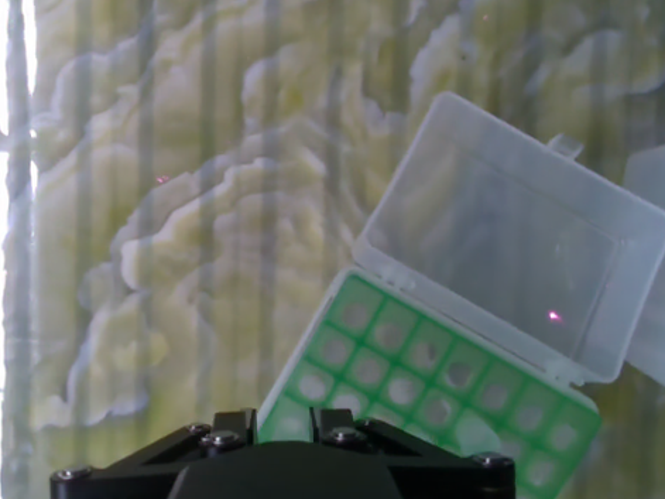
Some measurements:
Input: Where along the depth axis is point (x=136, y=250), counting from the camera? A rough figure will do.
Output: 398 millimeters
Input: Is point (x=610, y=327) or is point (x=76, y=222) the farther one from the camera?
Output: point (x=76, y=222)
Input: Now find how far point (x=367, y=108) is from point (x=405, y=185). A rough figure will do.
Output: 53 millimeters
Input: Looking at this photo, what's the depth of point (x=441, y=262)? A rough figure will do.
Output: 396 millimeters
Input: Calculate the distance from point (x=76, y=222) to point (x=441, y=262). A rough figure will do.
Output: 230 millimeters
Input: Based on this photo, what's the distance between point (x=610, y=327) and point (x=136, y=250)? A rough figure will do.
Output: 274 millimeters
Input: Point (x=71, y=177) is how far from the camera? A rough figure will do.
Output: 396 millimeters
